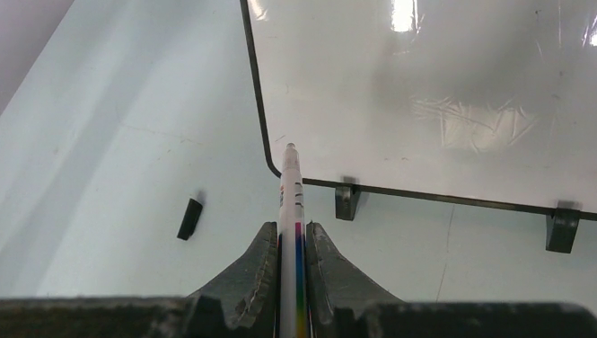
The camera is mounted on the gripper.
<question>Work out how far pixel (39, 188) is from the camera's viewpoint.</question>
<answer>493 millimeters</answer>
<question>Work out how far pixel (2, 256) is from the camera's viewpoint.</question>
<answer>471 millimeters</answer>
<question>Work out how far pixel (119, 44) is from the camera's viewpoint.</question>
<answer>549 millimeters</answer>
<question>Work out how far pixel (166, 23) is from the camera's viewpoint.</question>
<answer>528 millimeters</answer>
<question>Work out how far pixel (203, 177) is from the camera's viewpoint.</question>
<answer>404 millimeters</answer>
<question>Work out how far pixel (239, 39) is from the camera's viewpoint.</question>
<answer>465 millimeters</answer>
